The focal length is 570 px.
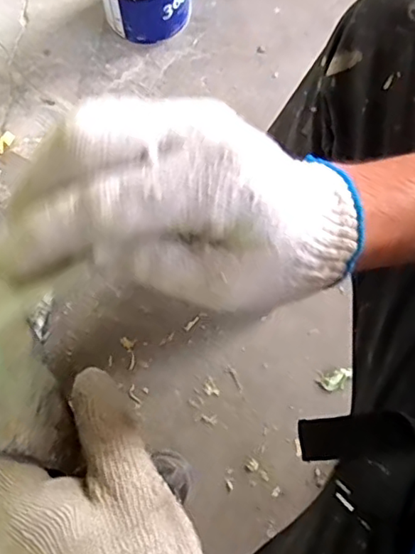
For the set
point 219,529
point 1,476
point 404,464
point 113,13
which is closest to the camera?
point 1,476

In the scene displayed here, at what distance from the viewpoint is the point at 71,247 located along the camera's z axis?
0.596 ft

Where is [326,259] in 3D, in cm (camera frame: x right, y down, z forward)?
(4.8, -0.7, 23.1)

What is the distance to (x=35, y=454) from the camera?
240 millimetres

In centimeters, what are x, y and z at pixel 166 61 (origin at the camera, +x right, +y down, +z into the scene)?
(-7.1, -37.5, 96.3)

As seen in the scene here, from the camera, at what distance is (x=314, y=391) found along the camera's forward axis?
815 millimetres

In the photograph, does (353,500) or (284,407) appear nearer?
(353,500)

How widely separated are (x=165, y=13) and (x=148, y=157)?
32.58 inches

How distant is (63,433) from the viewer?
25.7 cm

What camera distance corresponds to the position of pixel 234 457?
80.1 cm

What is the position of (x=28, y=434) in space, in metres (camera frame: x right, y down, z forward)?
(-0.076, 0.067, 0.242)

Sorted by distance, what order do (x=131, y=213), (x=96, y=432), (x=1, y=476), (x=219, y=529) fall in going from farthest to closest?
(x=219, y=529) > (x=96, y=432) > (x=1, y=476) > (x=131, y=213)

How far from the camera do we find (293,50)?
96.1 centimetres

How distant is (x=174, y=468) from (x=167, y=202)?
631 mm

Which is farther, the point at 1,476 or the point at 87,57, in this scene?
the point at 87,57

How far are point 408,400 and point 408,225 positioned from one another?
228mm

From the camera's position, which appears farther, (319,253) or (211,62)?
(211,62)

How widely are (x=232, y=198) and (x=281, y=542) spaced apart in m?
0.345

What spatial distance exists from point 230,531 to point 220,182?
0.690 meters

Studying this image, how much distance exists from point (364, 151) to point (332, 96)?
62 mm

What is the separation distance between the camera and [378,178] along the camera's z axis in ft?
0.853

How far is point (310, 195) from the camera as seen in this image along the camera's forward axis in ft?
0.753

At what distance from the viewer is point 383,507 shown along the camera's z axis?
1.324 ft
